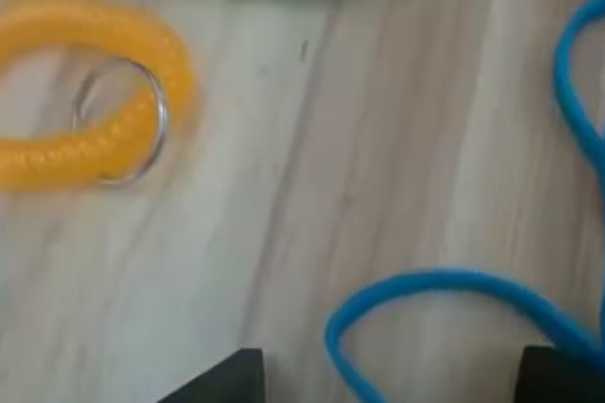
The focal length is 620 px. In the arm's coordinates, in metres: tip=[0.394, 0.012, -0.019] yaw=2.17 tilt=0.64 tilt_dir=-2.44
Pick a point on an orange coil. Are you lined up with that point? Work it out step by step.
Orange coil: pixel (46, 19)
Spot straight below the gripper: (402, 372)
Offset right in the image ~ -0.067 m
Offset up in the image ~ 0.068 m
Image right, in the arm's axes = (cos(yaw), sin(yaw)) = (cos(2.17), sin(2.17)) = (-0.564, 0.826)
Image up, in the arm's axes = (-sin(yaw), cos(yaw)) = (-0.826, -0.564)
Move = offset right * image right + offset up * image up = -0.067 * (-0.564, 0.826) + 0.068 * (-0.826, -0.564) = (-0.018, -0.094) m
Goal = tip + move = (0.394, 0.012) + (-0.018, -0.094) = (0.376, -0.082) m
Length of the move = sqrt((-0.018)**2 + (-0.094)**2) = 0.096 m
Lined up (within 0.02 m)? 0.096 >= 0.02, so no
